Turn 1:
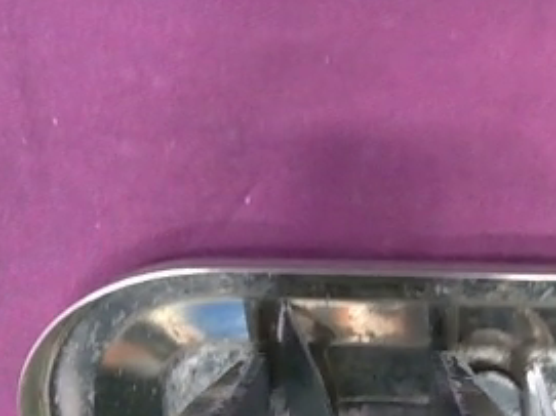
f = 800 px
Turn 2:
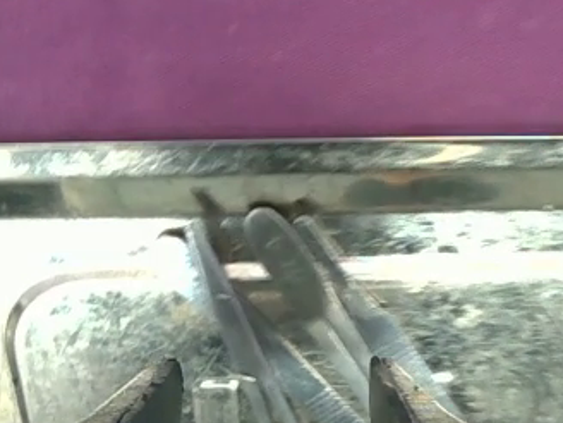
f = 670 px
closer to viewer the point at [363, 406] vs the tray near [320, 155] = the tray near [320, 155]
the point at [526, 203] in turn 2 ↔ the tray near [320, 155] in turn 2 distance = 0.053 m
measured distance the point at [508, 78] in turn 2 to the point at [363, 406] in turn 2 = 0.097 m
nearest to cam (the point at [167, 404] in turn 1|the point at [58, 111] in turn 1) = the point at [58, 111] in turn 1
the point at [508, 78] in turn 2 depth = 0.156 m
